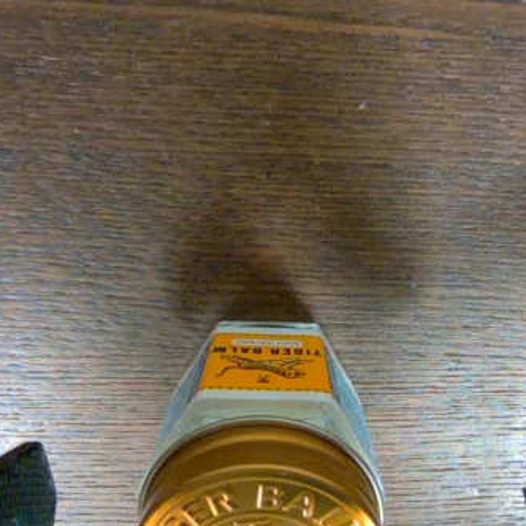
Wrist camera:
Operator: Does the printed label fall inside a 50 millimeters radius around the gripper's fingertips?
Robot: yep
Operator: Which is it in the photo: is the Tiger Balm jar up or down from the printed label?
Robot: down
